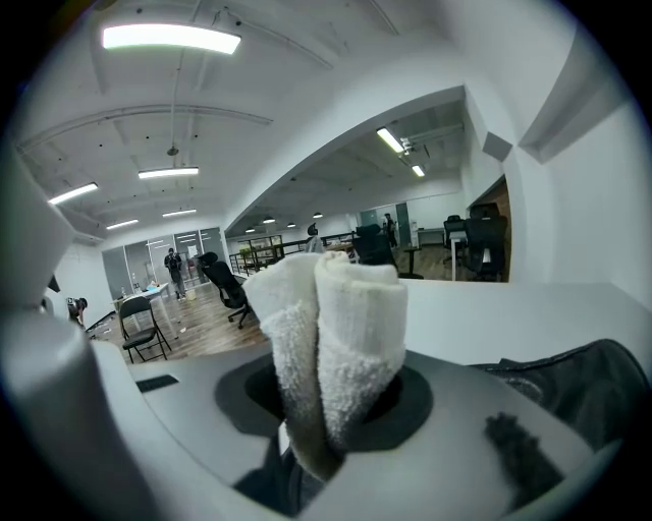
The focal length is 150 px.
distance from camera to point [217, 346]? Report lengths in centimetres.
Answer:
Roughly 147.2 cm.
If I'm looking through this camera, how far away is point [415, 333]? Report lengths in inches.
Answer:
Roughly 11.7 in.
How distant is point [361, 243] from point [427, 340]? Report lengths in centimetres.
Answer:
Roughly 171.9 cm.
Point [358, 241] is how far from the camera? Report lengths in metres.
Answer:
Roughly 1.931 m.
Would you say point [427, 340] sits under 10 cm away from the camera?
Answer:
No.
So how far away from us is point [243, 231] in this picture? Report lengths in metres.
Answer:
Roughly 5.448 m.
